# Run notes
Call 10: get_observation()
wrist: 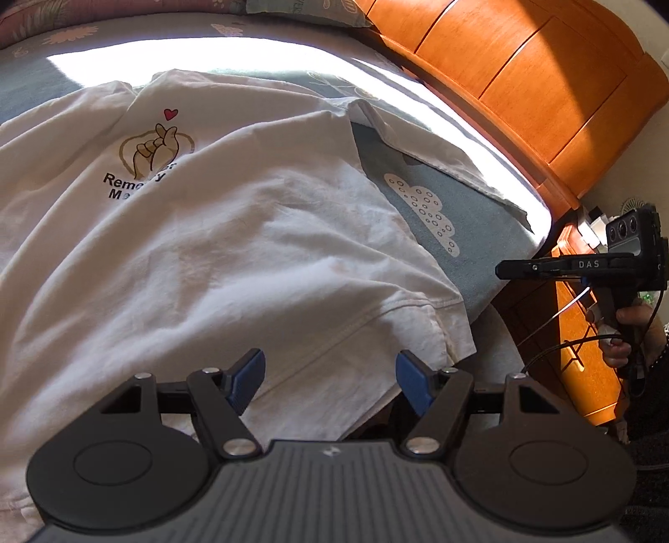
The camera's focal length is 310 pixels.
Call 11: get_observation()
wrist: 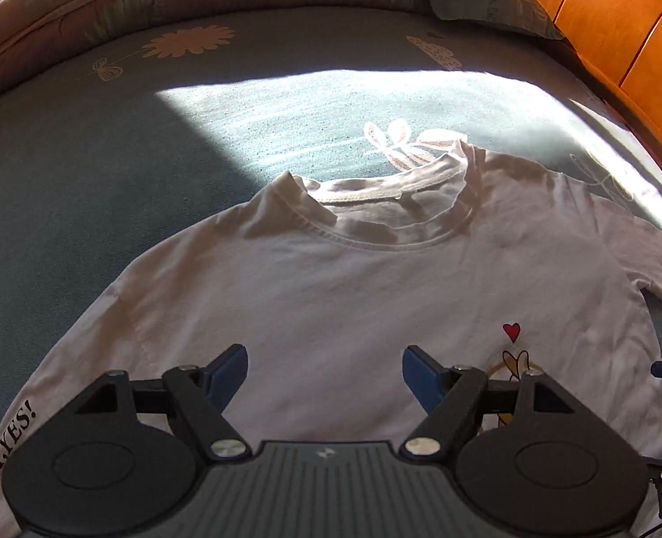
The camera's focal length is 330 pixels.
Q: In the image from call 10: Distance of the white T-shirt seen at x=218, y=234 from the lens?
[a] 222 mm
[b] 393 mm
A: [a] 222 mm
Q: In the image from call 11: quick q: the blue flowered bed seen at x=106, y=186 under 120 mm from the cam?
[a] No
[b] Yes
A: [a] No
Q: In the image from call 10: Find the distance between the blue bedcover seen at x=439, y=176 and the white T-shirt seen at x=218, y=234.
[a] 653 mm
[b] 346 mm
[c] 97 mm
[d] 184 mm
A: [b] 346 mm
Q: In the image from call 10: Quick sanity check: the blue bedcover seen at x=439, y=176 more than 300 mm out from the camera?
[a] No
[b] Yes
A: [b] Yes
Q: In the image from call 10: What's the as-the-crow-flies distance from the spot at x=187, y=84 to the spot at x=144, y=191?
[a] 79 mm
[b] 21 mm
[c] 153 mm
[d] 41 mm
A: [c] 153 mm
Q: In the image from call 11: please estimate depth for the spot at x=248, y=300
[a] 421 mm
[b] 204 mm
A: [b] 204 mm
